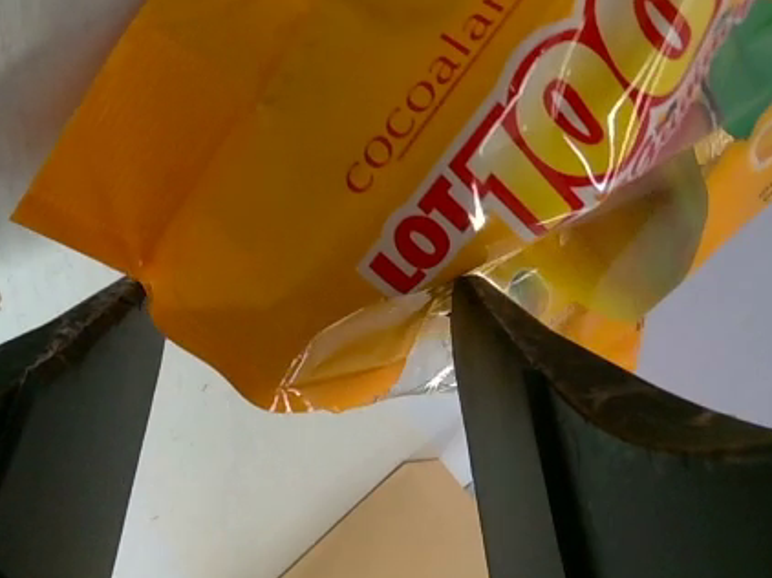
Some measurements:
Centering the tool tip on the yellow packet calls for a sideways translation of 2.9 cm to the right.
